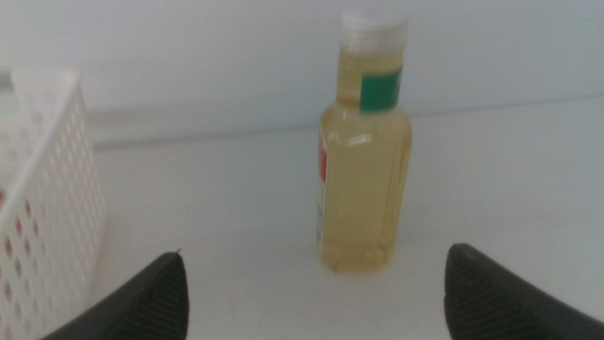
Does the yellow bottle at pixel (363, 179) lie closer than 0.37m to the tips of the claw?
Yes
